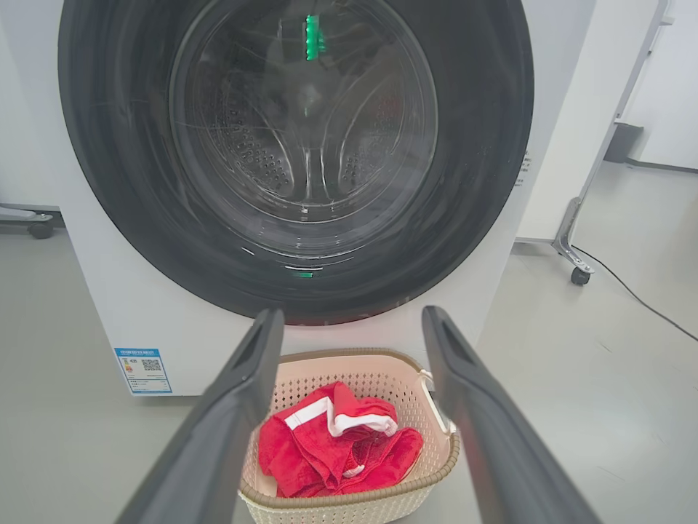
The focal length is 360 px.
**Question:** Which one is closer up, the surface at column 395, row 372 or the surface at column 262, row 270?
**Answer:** the surface at column 262, row 270

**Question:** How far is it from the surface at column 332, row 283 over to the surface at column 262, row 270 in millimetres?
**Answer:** approx. 78 millimetres

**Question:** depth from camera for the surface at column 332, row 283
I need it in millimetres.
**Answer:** approx. 403 millimetres

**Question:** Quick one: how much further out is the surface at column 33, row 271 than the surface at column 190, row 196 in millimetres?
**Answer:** approx. 409 millimetres

